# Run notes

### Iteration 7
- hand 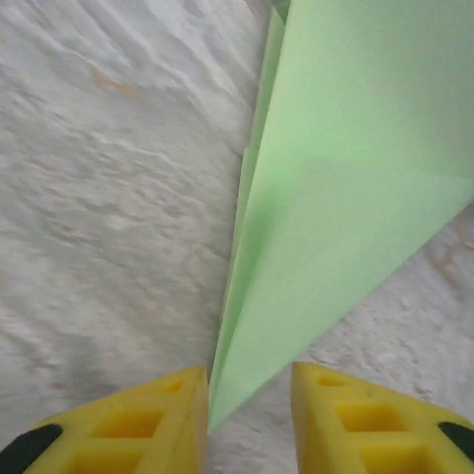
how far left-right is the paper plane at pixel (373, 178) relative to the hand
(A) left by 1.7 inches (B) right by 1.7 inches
B

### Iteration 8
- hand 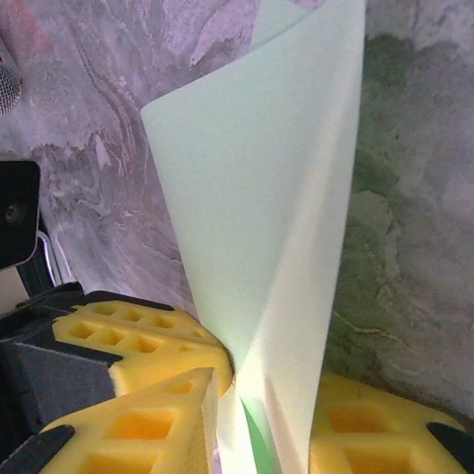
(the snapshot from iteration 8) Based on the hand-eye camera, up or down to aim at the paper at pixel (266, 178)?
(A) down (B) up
B
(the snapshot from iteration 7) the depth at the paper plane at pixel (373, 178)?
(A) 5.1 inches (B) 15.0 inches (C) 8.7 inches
A
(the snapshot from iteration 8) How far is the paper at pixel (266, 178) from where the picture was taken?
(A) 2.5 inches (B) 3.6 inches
B
